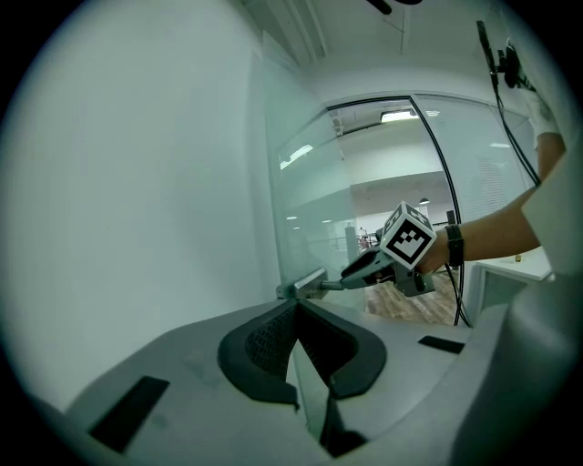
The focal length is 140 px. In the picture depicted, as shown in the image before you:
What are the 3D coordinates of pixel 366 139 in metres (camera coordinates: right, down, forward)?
(1.595, -2.041, 2.484)

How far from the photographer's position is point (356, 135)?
8.353 ft

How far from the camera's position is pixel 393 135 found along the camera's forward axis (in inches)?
88.49

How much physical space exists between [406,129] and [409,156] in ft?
2.207

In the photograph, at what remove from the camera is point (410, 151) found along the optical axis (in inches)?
85.36

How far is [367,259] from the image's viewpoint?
0.981 feet

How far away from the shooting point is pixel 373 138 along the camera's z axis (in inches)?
95.43

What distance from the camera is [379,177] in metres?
2.479

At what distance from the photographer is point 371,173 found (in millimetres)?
2530

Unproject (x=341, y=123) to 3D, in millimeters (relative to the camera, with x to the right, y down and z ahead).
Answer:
(933, -2164, 2228)

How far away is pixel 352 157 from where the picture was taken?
2630 mm

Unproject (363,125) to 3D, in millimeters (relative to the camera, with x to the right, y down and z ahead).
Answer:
(1510, -2324, 2341)

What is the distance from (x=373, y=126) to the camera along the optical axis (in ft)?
7.807
